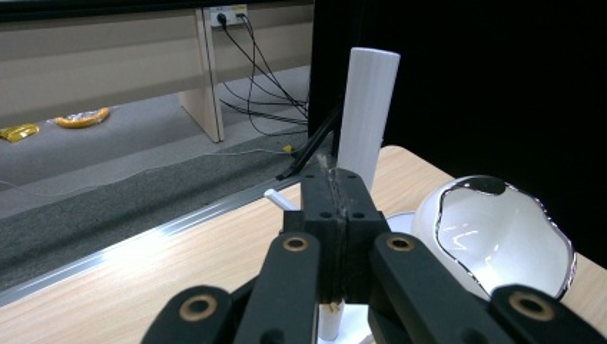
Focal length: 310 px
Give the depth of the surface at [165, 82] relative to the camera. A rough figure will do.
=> 56in
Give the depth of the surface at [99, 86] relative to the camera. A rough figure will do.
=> 51in
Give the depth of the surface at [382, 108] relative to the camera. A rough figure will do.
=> 5in
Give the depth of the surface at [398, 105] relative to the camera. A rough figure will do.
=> 44in
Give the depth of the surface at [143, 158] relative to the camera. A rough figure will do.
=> 64in
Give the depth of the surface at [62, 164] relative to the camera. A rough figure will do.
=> 61in
